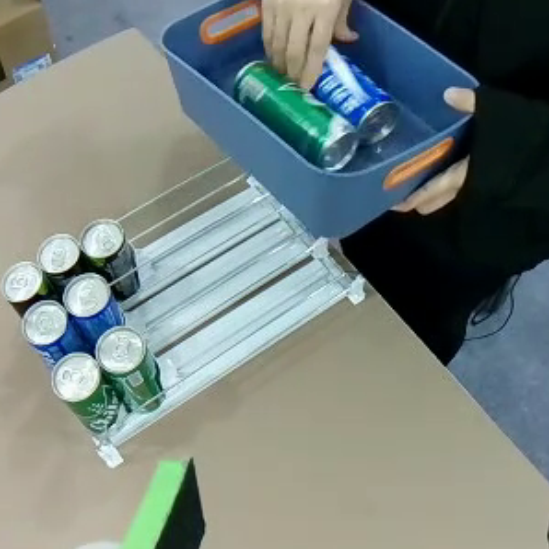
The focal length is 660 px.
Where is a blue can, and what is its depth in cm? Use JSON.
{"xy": [343, 85], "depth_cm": 61.2}
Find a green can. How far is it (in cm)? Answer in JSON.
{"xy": [323, 137], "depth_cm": 59.2}
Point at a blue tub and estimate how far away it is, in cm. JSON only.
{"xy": [209, 45], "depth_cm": 65.2}
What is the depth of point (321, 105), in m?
0.61
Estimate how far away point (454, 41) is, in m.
0.64
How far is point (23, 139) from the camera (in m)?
0.93
